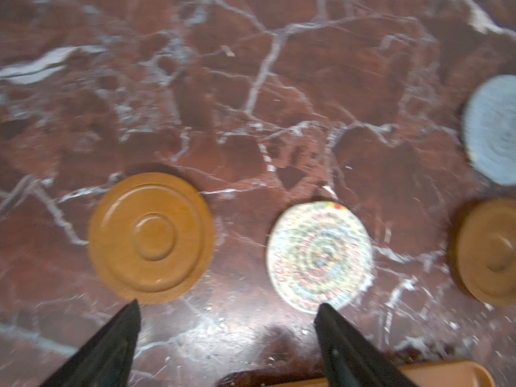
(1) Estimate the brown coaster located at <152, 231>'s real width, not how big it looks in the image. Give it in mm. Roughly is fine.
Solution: 108 mm.
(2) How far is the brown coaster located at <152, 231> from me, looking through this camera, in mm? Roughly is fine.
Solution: 197 mm.
